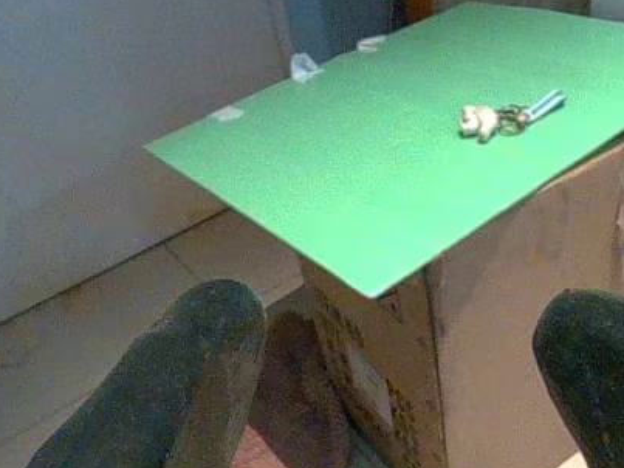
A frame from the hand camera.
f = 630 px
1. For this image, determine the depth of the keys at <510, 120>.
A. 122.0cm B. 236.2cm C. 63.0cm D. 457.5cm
C. 63.0cm
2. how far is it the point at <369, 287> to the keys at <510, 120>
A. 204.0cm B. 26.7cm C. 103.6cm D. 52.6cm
B. 26.7cm
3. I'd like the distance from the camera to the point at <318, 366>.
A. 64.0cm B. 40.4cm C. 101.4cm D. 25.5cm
C. 101.4cm
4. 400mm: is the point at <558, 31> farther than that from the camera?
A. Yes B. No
A. Yes
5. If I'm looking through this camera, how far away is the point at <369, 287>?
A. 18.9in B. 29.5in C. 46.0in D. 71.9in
A. 18.9in
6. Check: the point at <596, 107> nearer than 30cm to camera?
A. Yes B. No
B. No
